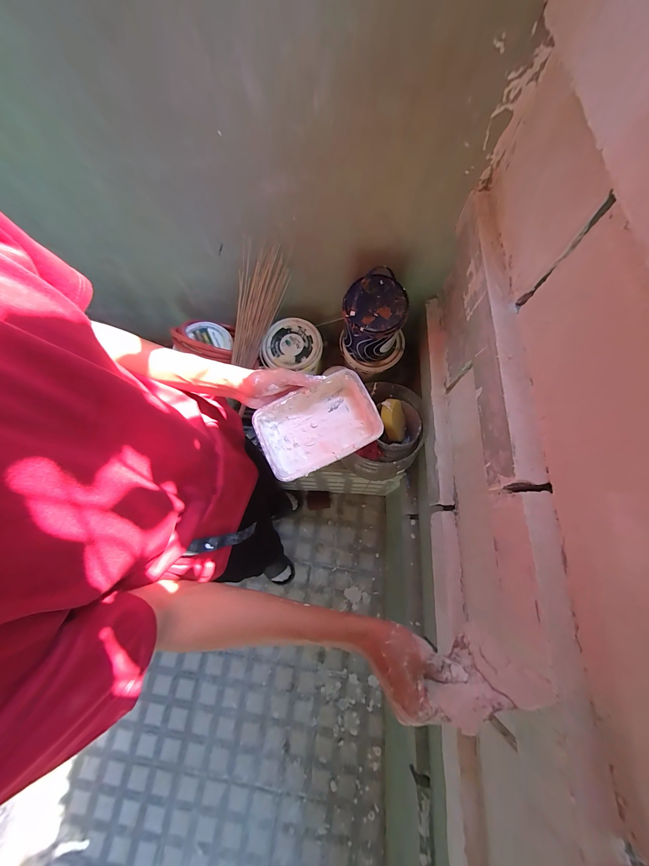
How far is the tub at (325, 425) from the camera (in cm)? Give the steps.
Edges: (262, 452), (370, 397)
Physical span ≈ 17.8 cm
Apparent span = √((370 − 262)² + (452 − 397)²) = 121 px
Focal length ≈ 290 px
Distance from the camera = focal length × physical span ÷ apparent span = 290 × 17.8 ÷ 121 = 42.7 cm
